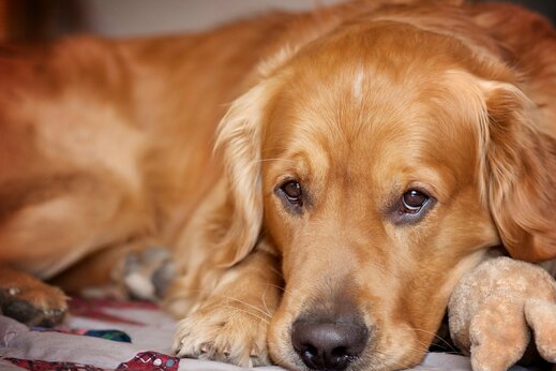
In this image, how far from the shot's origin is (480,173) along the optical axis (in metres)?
2.79

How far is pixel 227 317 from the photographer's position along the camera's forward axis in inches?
103

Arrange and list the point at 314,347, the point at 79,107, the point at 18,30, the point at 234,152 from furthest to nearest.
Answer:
the point at 18,30
the point at 79,107
the point at 234,152
the point at 314,347

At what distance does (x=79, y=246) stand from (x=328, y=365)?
6.56ft

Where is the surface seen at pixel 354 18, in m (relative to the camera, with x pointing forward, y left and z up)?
(3.45, -0.32, 0.70)

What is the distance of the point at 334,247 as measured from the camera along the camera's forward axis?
98.2 inches

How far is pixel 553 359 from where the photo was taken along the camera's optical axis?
2.18 m

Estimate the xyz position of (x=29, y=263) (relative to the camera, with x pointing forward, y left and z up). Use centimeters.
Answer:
(380, 114, -36)

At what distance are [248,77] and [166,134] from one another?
847 mm

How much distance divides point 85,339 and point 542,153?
5.38 ft

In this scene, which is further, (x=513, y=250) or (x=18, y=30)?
(x=18, y=30)

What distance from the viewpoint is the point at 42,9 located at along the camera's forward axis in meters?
8.01

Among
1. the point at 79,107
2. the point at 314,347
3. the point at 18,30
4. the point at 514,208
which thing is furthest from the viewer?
the point at 18,30

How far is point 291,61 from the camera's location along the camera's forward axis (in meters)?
3.12

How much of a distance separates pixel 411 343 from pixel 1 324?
141 cm

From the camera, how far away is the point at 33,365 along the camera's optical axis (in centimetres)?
237

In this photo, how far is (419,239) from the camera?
2.57m

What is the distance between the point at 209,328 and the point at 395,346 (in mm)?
584

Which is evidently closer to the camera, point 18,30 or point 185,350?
point 185,350

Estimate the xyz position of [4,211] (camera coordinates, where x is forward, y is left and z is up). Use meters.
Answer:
(3.83, 1.27, -0.12)

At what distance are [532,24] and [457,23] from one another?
453mm

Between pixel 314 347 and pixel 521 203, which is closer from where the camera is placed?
pixel 314 347

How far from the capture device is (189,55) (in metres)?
4.41
